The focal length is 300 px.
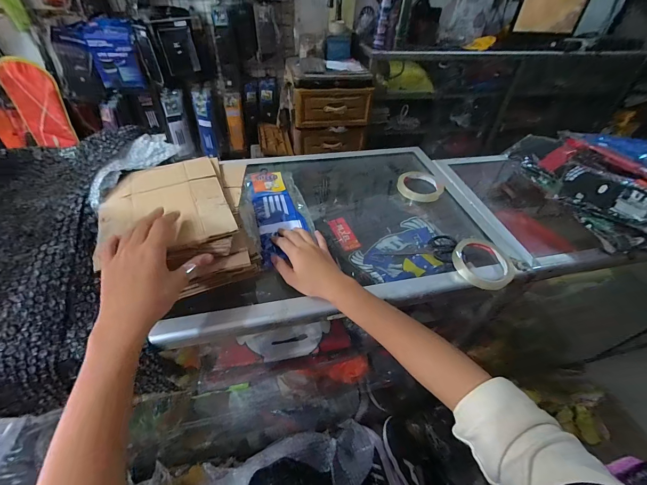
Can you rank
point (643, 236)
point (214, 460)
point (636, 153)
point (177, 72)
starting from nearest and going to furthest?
point (643, 236) < point (636, 153) < point (214, 460) < point (177, 72)

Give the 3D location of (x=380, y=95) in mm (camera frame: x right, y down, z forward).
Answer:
(339, -872, 1755)

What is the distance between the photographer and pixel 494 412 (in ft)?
1.016

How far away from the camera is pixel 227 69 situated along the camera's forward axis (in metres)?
1.648

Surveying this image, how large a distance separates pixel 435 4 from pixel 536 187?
162.4cm

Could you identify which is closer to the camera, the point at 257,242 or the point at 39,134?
the point at 257,242

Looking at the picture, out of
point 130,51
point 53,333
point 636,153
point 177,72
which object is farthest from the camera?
point 177,72

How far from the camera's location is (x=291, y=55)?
1.724 metres

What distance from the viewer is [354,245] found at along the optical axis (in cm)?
64.1

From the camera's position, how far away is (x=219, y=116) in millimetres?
1845

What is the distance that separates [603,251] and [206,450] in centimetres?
109.1

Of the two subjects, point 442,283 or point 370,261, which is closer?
point 442,283

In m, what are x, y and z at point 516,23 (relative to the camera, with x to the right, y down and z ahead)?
(1.269, -1.437, 1.948)

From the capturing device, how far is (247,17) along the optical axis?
1520mm

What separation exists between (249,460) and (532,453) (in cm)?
79.6

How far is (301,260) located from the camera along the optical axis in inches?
17.37

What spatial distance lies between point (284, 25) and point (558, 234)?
165.5 cm

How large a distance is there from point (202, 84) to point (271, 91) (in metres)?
0.397

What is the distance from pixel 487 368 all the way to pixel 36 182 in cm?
144.2

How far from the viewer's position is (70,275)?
14.88 inches

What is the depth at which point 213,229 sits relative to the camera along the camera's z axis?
0.379m

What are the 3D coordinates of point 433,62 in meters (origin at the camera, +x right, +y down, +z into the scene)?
(0.665, -1.095, 1.800)

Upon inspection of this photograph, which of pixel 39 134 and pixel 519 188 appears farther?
pixel 39 134
